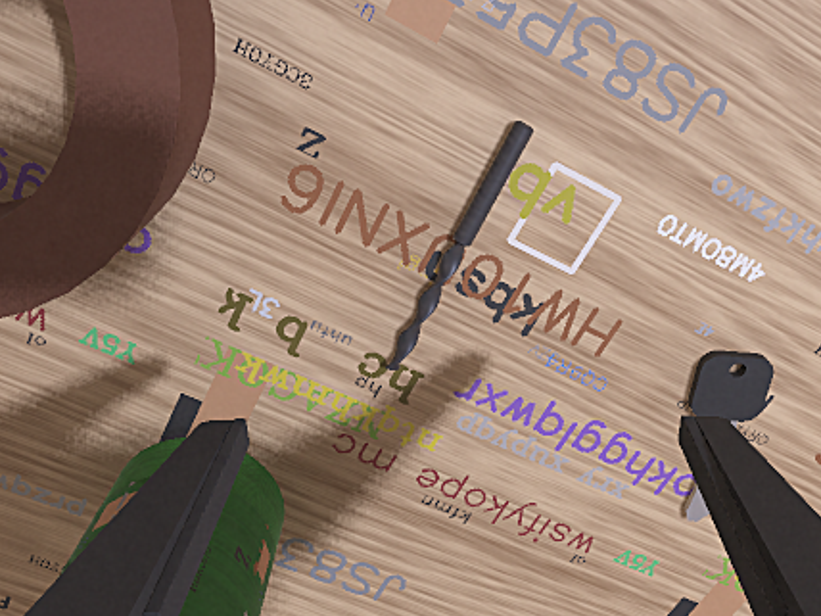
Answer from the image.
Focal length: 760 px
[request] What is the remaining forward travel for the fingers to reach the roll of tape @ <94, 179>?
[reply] 3.6 centimeters
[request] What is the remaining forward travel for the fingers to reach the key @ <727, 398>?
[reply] 6.1 centimeters
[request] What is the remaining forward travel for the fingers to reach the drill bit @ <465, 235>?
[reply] 5.7 centimeters
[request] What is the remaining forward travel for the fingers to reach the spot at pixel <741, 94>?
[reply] 6.4 centimeters
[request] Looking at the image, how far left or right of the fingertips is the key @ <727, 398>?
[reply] right 6.6 centimeters
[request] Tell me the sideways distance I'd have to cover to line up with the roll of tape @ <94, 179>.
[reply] left 6.8 centimeters
